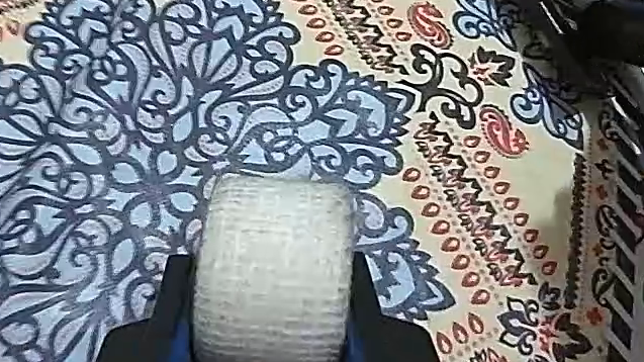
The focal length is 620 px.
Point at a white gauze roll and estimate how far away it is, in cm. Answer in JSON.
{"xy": [276, 240], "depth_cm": 9.5}
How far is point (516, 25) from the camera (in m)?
0.193
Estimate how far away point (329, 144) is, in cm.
15.6
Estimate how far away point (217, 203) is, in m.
0.102
